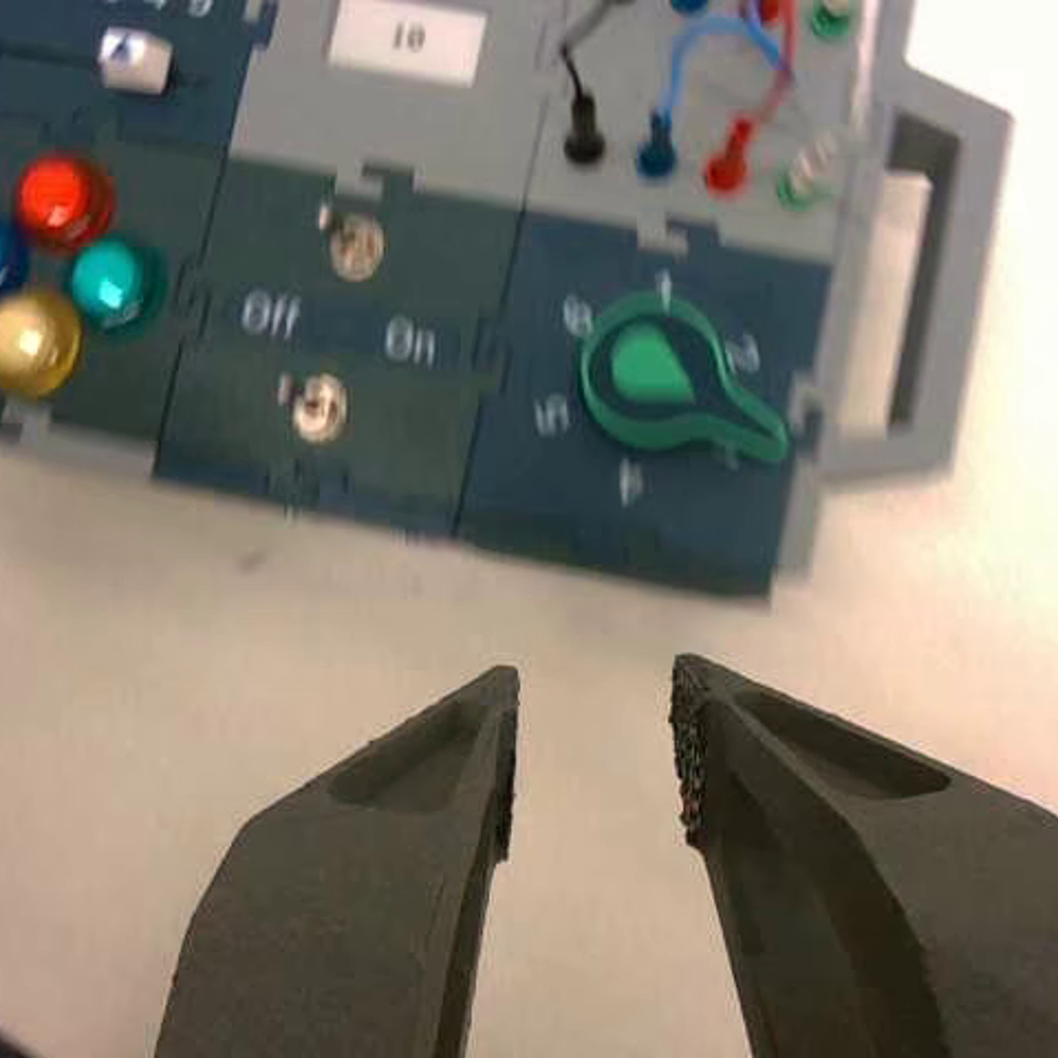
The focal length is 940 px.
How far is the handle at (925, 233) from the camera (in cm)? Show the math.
Physical span ≈ 12.6 cm
Edges: (882, 475), (952, 89)
Span in pixels = √((952 - 882)² + (475 - 89)²) = 392 px
Distance from the camera = focal length × physical span / span in pixels = 940 × 12.6 / 392 = 30.2 cm
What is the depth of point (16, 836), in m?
0.381
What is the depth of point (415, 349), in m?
0.298
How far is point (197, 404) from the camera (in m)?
0.301
